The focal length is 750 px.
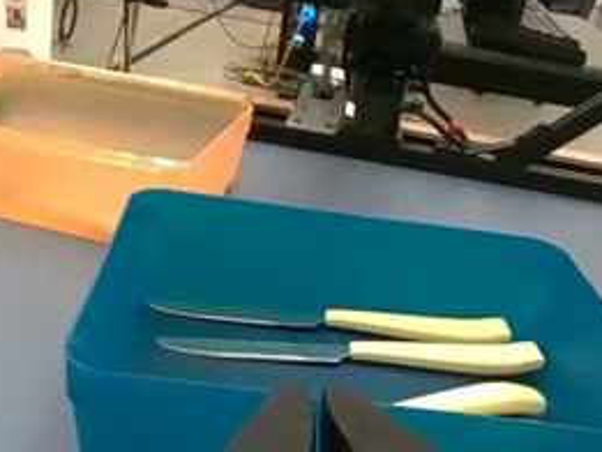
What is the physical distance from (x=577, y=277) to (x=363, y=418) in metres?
0.344

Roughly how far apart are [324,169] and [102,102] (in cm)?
21.0

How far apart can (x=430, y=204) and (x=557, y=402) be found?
300mm

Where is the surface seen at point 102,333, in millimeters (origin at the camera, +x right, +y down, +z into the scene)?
(-89, 48, 325)

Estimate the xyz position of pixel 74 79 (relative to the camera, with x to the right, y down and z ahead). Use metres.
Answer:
(-0.199, -0.128, 0.654)

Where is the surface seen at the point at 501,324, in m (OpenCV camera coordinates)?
(0.116, 0.058, 0.442)

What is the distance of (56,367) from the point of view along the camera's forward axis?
36.9 cm

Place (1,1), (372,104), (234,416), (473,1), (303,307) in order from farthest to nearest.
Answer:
(1,1)
(372,104)
(473,1)
(303,307)
(234,416)

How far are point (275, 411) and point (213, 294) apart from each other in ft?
1.094

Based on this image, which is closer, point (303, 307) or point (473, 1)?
point (303, 307)

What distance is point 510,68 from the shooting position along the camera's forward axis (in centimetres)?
110.0

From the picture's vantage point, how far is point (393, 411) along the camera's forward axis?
0.929ft

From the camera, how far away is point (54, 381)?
0.359 m

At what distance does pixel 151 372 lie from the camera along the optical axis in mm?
375

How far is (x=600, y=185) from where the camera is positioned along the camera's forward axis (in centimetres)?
75.1

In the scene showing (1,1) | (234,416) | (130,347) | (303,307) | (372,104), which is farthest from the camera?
(1,1)

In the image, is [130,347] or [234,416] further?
[130,347]

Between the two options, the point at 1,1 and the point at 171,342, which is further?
the point at 1,1

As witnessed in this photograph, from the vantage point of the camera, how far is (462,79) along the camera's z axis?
3.690 ft

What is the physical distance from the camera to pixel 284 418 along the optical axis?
3.52 inches

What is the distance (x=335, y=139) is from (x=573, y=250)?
9.90 inches

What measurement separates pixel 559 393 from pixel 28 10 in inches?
145.47

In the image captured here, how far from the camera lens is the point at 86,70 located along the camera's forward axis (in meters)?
0.651
